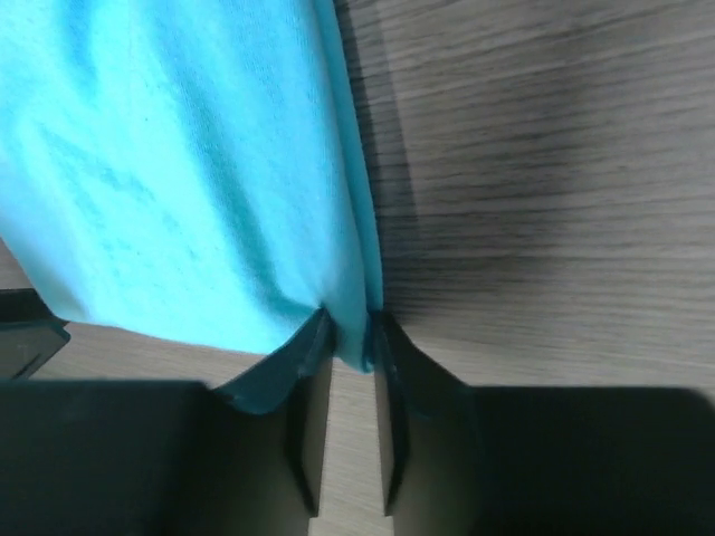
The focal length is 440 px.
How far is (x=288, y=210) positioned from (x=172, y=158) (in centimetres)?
4.3

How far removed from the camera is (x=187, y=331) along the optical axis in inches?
7.29

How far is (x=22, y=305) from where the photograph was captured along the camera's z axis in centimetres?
23.4

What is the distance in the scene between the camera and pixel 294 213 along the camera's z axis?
0.130m

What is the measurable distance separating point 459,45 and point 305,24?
1.43 inches

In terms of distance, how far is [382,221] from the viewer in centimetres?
13.2

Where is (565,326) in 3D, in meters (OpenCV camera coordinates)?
(0.058, 0.017, 0.122)

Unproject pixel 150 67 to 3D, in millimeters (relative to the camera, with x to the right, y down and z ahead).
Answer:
(-60, -57, 124)

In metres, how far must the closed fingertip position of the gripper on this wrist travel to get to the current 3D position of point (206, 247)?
0.057

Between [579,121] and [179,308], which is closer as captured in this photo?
[579,121]

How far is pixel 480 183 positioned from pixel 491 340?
2.02 inches

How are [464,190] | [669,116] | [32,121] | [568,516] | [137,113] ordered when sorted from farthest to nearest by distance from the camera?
[32,121] > [137,113] > [464,190] > [669,116] > [568,516]

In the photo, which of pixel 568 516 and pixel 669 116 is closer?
pixel 568 516

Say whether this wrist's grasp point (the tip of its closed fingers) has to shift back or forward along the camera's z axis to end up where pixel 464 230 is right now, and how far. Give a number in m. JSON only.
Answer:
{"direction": "back", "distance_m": 0.028}

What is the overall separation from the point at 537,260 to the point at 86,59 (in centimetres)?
15.0

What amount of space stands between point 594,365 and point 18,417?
0.132 metres

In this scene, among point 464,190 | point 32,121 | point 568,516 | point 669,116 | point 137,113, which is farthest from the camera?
point 32,121

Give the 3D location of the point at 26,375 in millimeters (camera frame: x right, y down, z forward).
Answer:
(-157, 51, 204)

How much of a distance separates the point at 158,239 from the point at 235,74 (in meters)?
0.077

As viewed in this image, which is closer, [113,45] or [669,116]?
[669,116]

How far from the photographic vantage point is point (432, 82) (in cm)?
10.5

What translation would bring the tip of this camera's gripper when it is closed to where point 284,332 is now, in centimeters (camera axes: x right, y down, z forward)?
(-2.4, 0.5, 0.7)

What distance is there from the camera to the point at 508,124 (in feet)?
0.334

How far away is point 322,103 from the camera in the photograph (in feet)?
0.357

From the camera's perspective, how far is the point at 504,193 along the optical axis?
11.1 centimetres

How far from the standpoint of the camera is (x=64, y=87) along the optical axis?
0.147m

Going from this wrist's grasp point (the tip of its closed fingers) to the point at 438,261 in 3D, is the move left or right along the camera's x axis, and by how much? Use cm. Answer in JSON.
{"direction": "right", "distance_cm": 2.6}
